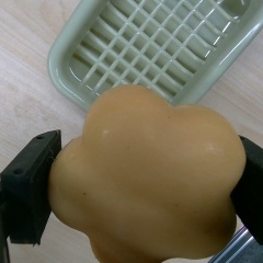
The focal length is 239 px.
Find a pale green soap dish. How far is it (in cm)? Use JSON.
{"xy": [169, 46], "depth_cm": 15.8}
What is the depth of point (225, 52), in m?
0.145
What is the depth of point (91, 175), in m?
0.072
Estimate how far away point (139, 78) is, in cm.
16.3
